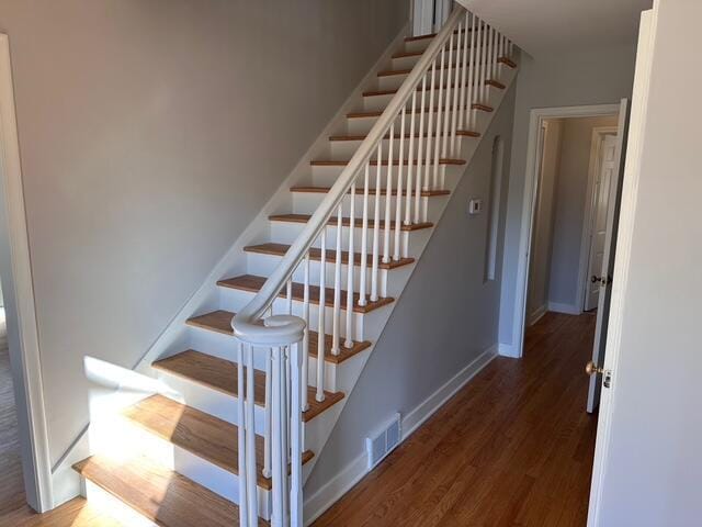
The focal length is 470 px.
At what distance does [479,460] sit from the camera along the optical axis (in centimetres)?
262

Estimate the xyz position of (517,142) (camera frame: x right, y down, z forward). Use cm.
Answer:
(139, -101, 392)

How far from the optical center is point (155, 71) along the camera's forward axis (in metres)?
2.43

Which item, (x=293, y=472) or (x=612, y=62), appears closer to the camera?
(x=293, y=472)

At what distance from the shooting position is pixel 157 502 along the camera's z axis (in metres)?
2.03

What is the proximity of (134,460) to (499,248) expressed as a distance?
3096 mm

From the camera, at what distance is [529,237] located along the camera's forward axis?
3.99 m

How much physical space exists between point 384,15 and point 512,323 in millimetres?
2899

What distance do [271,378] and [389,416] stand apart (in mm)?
1316

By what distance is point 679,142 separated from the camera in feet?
4.18

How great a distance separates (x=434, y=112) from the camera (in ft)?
10.8

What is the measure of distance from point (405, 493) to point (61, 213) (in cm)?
209

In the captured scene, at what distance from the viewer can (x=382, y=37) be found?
160 inches

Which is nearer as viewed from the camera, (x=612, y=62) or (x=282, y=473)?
(x=282, y=473)

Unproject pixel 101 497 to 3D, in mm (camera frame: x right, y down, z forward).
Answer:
(-1159, 1088, 2184)

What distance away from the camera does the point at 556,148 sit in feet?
17.5

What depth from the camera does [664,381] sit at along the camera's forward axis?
4.44 feet

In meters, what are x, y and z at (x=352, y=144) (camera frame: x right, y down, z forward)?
(0.01, -0.88, 3.48)

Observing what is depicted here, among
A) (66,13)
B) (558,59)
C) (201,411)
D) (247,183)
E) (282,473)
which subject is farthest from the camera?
(558,59)

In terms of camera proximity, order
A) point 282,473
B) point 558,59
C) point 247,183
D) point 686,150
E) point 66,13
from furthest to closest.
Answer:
point 558,59
point 247,183
point 66,13
point 282,473
point 686,150

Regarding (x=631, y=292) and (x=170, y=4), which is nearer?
(x=631, y=292)

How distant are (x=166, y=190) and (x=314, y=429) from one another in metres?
1.49

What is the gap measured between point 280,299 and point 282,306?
0.05 metres
